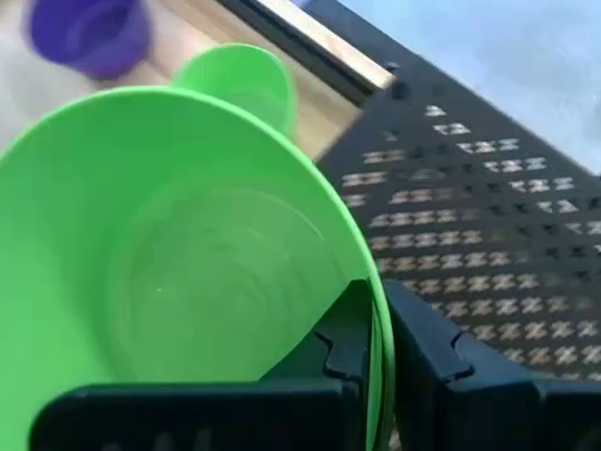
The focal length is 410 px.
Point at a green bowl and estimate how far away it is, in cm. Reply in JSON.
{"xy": [158, 246], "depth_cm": 13.8}
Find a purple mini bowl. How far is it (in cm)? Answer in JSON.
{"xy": [90, 33], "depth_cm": 42.6}
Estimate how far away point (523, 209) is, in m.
0.195
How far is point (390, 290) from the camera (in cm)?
9.6
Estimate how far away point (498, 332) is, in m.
0.184
